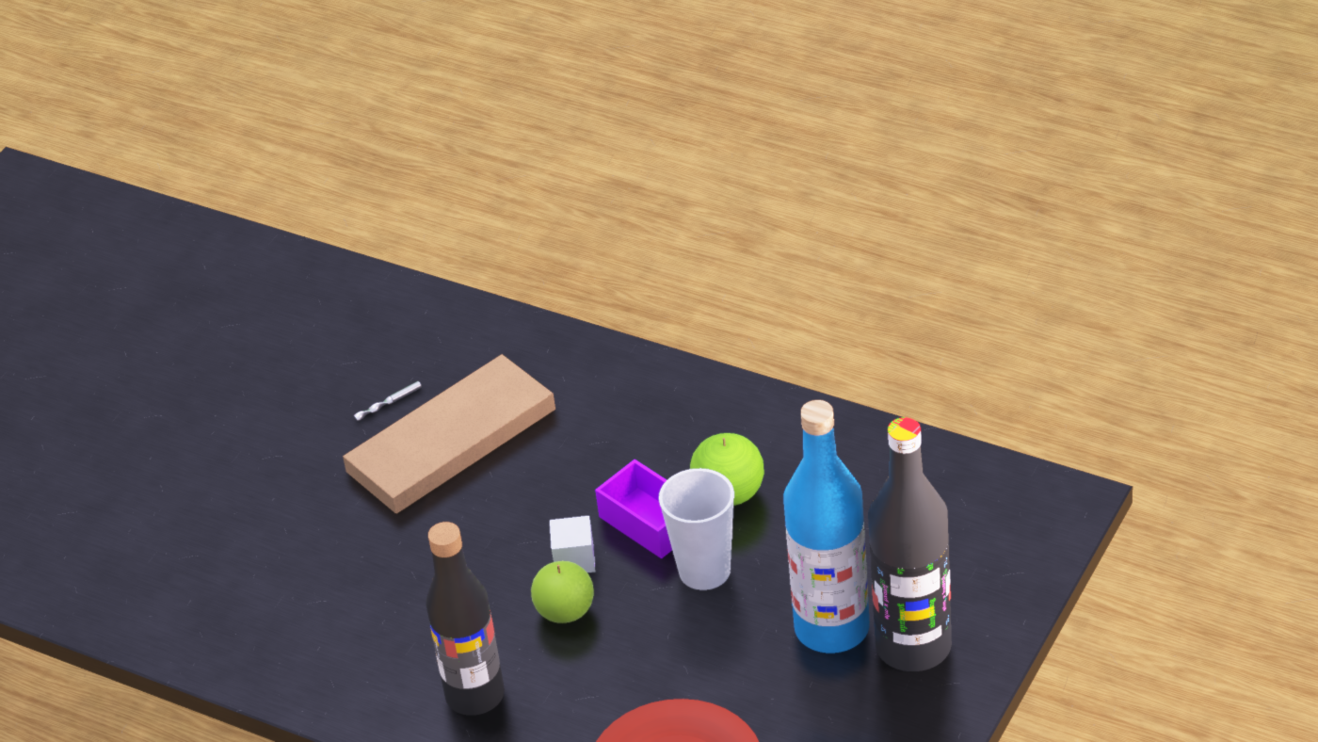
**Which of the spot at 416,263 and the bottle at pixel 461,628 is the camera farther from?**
spot at 416,263

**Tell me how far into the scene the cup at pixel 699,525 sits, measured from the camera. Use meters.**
3.10

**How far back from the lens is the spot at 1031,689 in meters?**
4.02

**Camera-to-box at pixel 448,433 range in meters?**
3.34

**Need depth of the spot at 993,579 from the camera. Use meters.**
3.16

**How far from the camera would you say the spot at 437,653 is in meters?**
3.05

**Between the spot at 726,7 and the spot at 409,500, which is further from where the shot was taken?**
spot at 726,7

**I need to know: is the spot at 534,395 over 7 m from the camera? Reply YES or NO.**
NO

